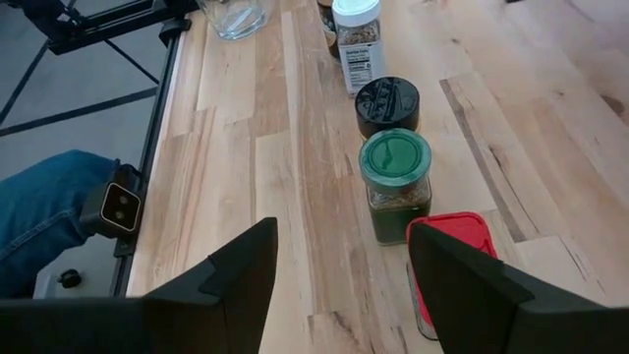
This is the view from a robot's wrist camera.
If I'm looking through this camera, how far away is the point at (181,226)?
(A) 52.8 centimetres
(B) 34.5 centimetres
B
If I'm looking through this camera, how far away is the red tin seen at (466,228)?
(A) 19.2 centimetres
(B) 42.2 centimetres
A
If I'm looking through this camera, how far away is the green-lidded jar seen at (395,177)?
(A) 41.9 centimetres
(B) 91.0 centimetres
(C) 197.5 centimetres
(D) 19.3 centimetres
D
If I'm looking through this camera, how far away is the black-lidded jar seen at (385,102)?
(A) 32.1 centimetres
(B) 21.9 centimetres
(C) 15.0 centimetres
B
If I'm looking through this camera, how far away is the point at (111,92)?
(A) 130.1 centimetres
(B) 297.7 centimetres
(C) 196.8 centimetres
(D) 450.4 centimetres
C
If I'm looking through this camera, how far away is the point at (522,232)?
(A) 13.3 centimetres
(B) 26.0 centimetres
B
